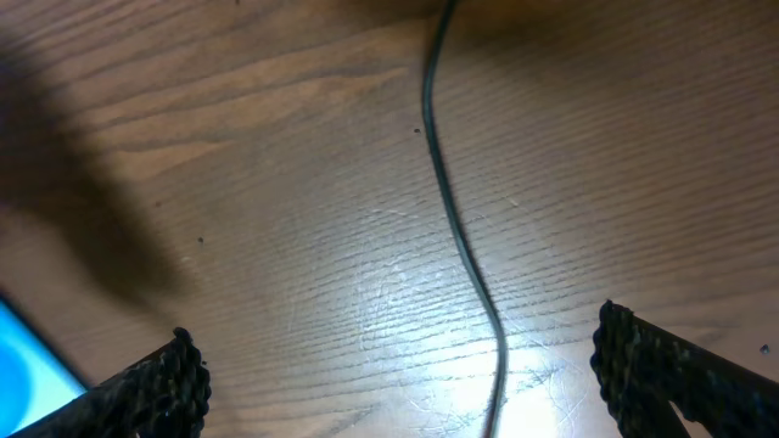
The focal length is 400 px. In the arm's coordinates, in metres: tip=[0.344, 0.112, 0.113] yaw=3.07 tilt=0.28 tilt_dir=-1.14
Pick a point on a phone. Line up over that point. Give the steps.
Phone: at (41, 383)
Where the gripper would land: (417, 240)
Gap right in the image: about -0.253 m
Gap up in the image: about -0.110 m
Image right, in the arm's axes = (cos(yaw), sin(yaw)) = (cos(3.07), sin(3.07)) = (-0.997, 0.072)
Image up, in the arm's axes = (-sin(yaw), cos(yaw)) = (-0.072, -0.997)
Move = gap right * image right + gap up * image up = -0.253 * (-0.997, 0.072) + (-0.110) * (-0.072, -0.997) = (0.260, 0.091) m
Target = tip + move = (0.344, 0.112) + (0.260, 0.091) = (0.604, 0.203) m
Length of the move = sqrt(0.260^2 + 0.091^2) = 0.275 m
Lined up to begin with (within 0.02 m)? 0.275 >= 0.02, so no
